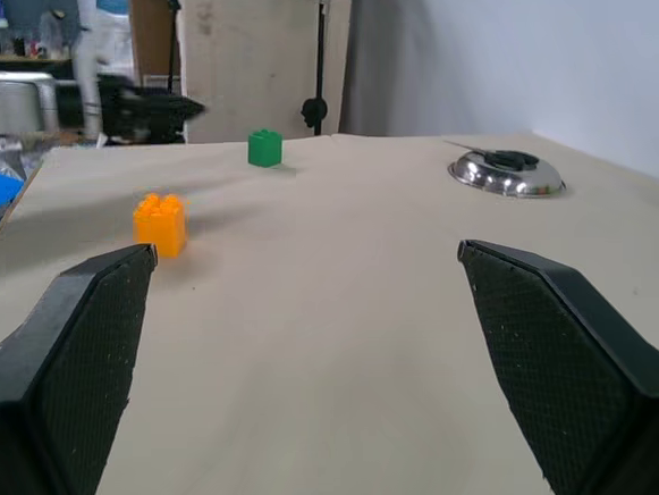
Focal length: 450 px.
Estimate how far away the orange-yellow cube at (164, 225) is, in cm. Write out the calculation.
Actual size ≈ 4.1 cm
Edges: (134, 225), (186, 225)
Apparent size = 186 - 134 = 52 px
Depth = focal length × actual size / apparent size = 450 × 4.1 / 52 = 35.5 cm
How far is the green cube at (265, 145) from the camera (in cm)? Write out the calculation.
Actual size ≈ 5.0 cm
Edges: (265, 129), (265, 167)
Apparent size = 167 - 129 = 38 px
Depth = focal length × actual size / apparent size = 450 × 5.0 / 38 = 59.2 cm
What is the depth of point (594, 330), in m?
0.064
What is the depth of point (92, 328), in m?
0.070
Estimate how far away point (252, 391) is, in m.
0.250
